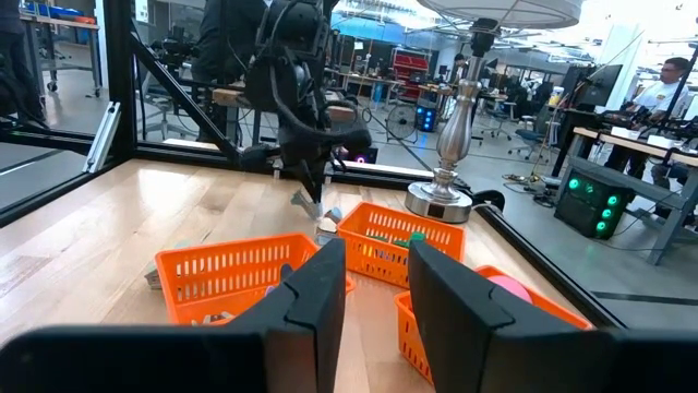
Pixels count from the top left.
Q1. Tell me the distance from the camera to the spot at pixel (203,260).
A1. 0.34 m

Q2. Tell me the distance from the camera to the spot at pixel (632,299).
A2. 2.12 m

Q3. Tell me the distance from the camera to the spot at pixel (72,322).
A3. 0.30 m

